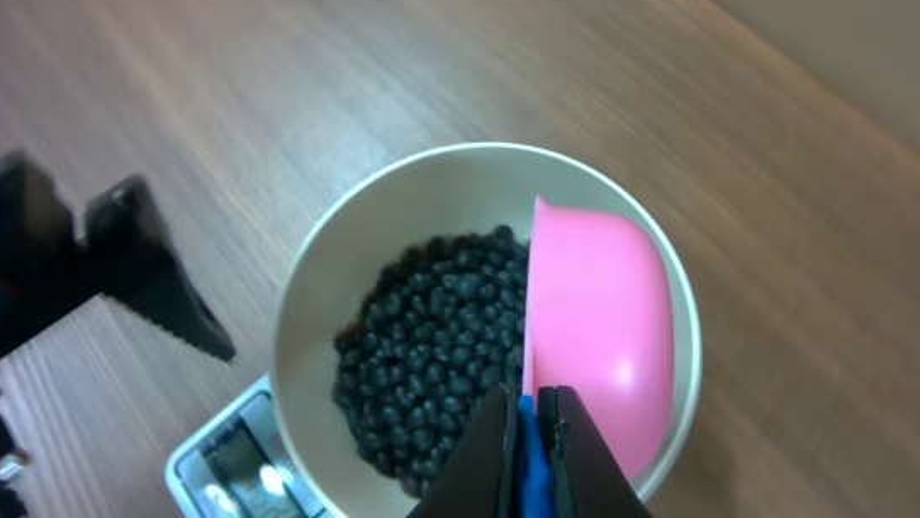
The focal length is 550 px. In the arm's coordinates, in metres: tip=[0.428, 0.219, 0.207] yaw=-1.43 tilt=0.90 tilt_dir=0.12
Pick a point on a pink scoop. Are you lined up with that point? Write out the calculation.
Pink scoop: pixel (598, 304)
Spot straight below the gripper: (526, 465)
Error right in the picture ≈ 0.015 m
Error up in the picture ≈ 0.024 m
Picture right, in the arm's axes = (cos(yaw), sin(yaw)) = (cos(-1.43), sin(-1.43)) = (0.140, -0.990)
Picture up, in the arm's axes = (-sin(yaw), cos(yaw)) = (0.990, 0.140)
Move = error right × picture right + error up × picture up = 0.015 × (0.140, -0.990) + 0.024 × (0.990, 0.140) = (0.026, -0.011) m
Target = tip + move = (0.428, 0.219) + (0.026, -0.011) = (0.454, 0.208) m
Distance to move = √(0.026² + (-0.011)²) = 0.028 m
Lined up (within 0.02 m)? 0.028 ≥ 0.02, so no
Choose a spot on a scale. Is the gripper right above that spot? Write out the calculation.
Scale: pixel (231, 474)
Spot straight below the gripper: (526, 465)
Error right in the picture ≈ -0.142 m
Error up in the picture ≈ -0.007 m
Picture right, in the arm's axes = (cos(yaw), sin(yaw)) = (cos(-1.43), sin(-1.43)) = (0.140, -0.990)
Picture up, in the arm's axes = (-sin(yaw), cos(yaw)) = (0.990, 0.140)
Move = error right × picture right + error up × picture up = -0.142 × (0.140, -0.990) + (-0.007) × (0.990, 0.140) = (-0.027, 0.140) m
Target = tip + move = (0.428, 0.219) + (-0.027, 0.140) = (0.401, 0.359) m
Distance to move = √((-0.027)² + 0.140²) = 0.143 m
Lined up (within 0.02 m)? 0.143 ≥ 0.02, so no
